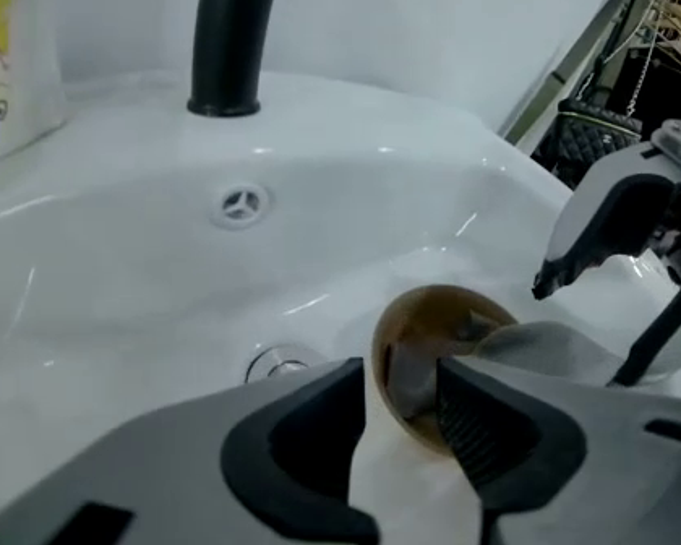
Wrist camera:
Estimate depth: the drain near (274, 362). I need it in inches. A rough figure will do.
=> ~7 inches
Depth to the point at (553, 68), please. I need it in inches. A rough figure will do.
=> ~10 inches
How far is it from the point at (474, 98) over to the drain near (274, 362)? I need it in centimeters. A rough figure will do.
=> ~42 centimeters
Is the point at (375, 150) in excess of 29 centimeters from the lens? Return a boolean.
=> False
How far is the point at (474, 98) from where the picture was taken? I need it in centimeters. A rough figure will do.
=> ~27 centimeters
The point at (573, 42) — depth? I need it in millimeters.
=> ~204 millimeters
